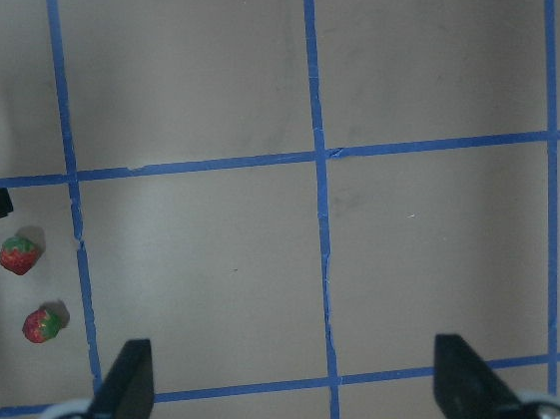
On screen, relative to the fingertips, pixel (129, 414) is lower.
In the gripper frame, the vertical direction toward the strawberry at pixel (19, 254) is down.
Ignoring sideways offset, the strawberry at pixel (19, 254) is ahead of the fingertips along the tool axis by 10.4 in.
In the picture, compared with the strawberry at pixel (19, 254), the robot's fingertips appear lower.
